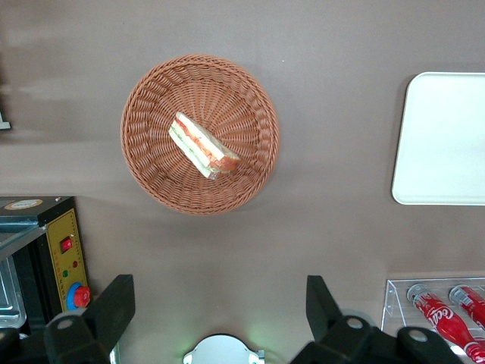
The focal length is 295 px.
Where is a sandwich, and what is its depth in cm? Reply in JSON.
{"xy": [201, 144], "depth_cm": 50.1}
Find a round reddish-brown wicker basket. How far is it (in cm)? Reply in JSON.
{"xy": [151, 174], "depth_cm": 58.5}
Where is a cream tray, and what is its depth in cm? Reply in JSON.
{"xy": [443, 136], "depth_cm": 58.9}
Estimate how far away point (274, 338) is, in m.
0.719
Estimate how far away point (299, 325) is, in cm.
71.0
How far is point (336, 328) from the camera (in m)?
0.103
